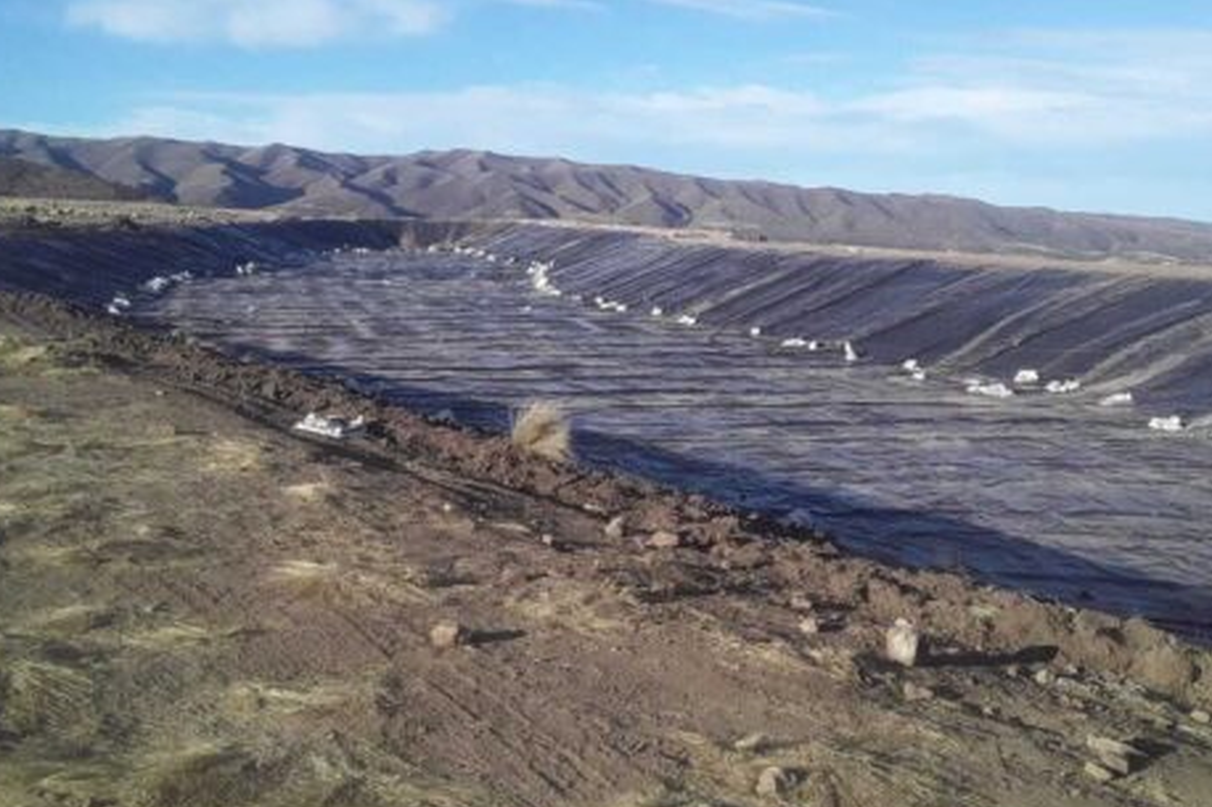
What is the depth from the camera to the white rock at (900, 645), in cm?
647.3
